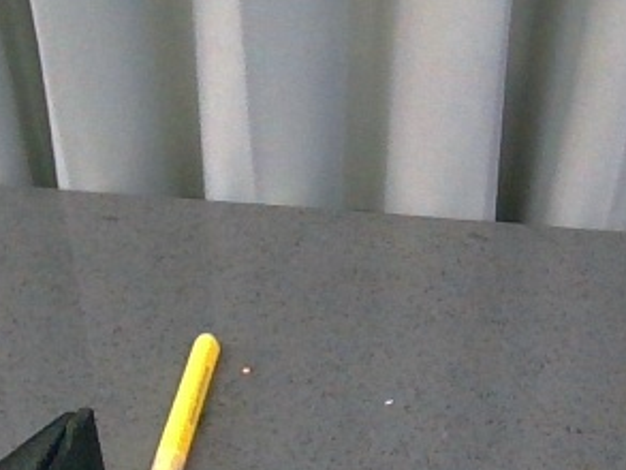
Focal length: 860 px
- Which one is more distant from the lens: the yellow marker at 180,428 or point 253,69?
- Point 253,69
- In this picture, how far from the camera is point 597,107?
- Roughly 61.2 centimetres
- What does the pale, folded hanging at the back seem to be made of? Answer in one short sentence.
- It seems to be made of fabric.
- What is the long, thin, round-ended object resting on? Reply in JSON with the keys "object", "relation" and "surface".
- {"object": "yellow marker-like stick", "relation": "on", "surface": "grey speckled surface"}
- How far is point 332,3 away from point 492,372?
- Roughly 28.8 centimetres
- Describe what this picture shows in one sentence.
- A yellow marker-like stick lies on a grey speckled surface with two tiny specks nearby, in front of a pale curtain, with a dark gripper tip at the lower left.
